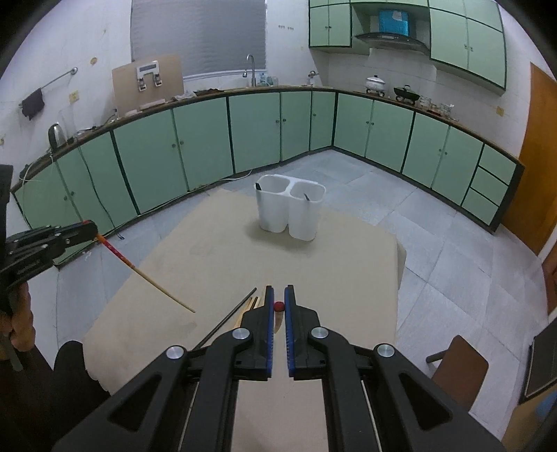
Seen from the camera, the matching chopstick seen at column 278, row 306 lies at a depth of 11.6 centimetres.
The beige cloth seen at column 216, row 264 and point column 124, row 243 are 122.7 centimetres apart.
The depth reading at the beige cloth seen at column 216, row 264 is 45.7 centimetres.
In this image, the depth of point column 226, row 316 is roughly 36.5 centimetres.
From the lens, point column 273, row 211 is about 47.7 centimetres away.
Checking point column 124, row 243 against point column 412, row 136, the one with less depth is point column 124, row 243.
